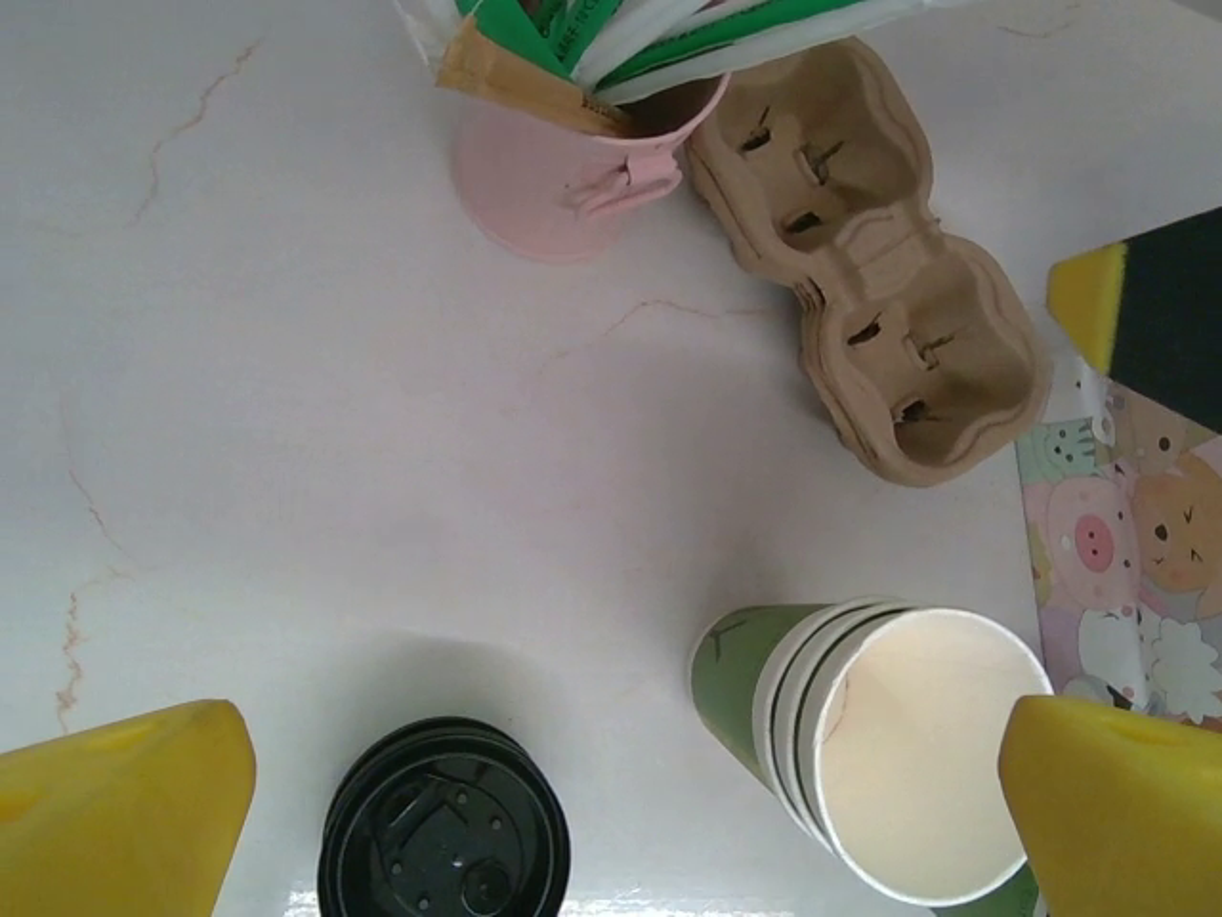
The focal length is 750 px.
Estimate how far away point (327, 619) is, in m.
0.32
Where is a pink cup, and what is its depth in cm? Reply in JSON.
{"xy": [548, 190], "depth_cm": 28.9}
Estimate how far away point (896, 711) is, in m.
0.30
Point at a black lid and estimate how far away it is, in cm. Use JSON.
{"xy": [447, 826], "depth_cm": 28.8}
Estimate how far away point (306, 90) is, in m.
0.34
